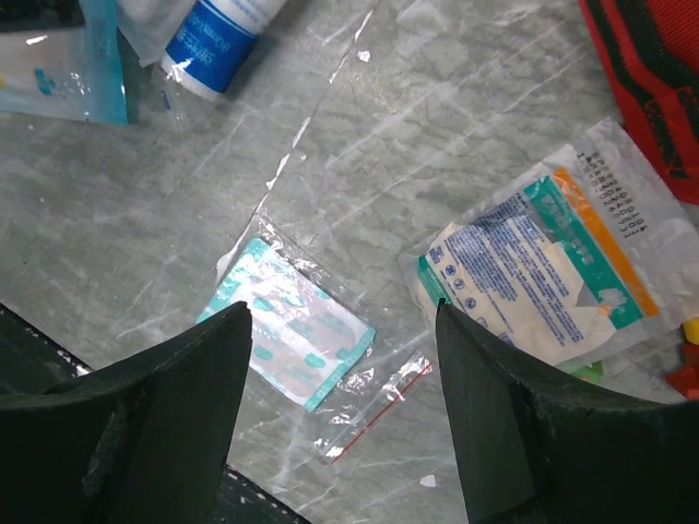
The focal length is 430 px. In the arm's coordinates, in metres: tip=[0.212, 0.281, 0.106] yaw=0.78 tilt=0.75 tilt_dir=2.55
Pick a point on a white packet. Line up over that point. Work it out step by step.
White packet: pixel (573, 262)
Where the gripper would land: (381, 269)
Offset right in the image ≈ 0.096 m
Offset up in the image ≈ 0.008 m
Image right, in the arm's axes = (cos(yaw), sin(yaw)) = (cos(0.78), sin(0.78)) = (0.711, 0.703)
Image up, in the arm's axes = (-sin(yaw), cos(yaw)) = (-0.703, 0.711)
Move = offset right × image right + offset up × image up = 0.096 × (0.711, 0.703) + 0.008 × (-0.703, 0.711) = (0.063, 0.073) m
Target = tip + move = (0.212, 0.281) + (0.063, 0.073) = (0.275, 0.354) m
Length of the move = √(0.063² + 0.073²) = 0.096 m
Lined up to begin with (within 0.02 m)? 0.096 ≥ 0.02, so no
